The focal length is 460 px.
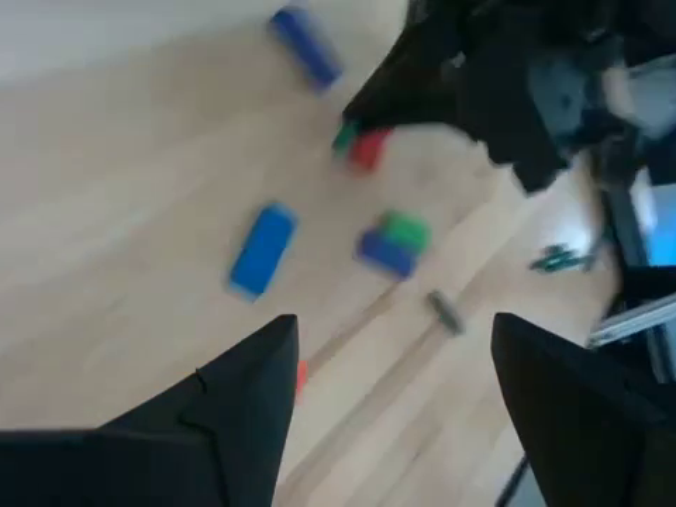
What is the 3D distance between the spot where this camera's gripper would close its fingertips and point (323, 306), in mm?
174

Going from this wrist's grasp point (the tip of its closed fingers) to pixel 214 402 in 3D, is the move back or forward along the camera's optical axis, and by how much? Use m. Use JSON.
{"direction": "back", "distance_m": 0.044}

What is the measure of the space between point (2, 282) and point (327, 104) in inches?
7.68

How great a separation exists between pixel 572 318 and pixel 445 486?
0.841 feet

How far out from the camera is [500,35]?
0.190m

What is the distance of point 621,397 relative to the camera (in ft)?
0.209

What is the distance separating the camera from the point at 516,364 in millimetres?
92

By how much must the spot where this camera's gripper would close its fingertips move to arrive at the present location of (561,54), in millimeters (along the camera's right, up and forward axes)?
(76, 101, 72)

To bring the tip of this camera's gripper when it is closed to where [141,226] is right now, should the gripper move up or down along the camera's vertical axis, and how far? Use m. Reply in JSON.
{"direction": "up", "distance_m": 0.033}

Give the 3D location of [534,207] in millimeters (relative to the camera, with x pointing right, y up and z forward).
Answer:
(198, 46, 449)

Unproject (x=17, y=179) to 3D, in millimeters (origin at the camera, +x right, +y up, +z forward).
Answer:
(-129, 30, 188)

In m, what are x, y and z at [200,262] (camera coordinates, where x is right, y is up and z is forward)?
(-0.069, -0.005, 0.234)

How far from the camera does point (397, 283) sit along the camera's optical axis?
1.056 ft

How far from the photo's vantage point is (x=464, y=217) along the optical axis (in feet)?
1.231

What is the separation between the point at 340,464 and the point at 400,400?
62 millimetres

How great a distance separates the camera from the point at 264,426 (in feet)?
0.260

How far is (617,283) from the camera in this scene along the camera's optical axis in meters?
0.581

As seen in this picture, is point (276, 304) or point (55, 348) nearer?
point (55, 348)

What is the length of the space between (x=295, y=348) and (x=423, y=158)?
0.273m

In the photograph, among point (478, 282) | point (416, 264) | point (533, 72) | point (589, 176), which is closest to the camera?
point (533, 72)

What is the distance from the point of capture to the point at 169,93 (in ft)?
0.746

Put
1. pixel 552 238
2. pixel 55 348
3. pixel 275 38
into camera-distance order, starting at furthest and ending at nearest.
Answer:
pixel 552 238, pixel 275 38, pixel 55 348

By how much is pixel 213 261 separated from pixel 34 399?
95 mm

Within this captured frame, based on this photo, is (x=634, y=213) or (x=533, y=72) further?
(x=634, y=213)

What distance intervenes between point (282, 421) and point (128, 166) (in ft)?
0.549

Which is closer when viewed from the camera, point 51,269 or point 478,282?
point 51,269

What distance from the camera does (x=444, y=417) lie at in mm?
349
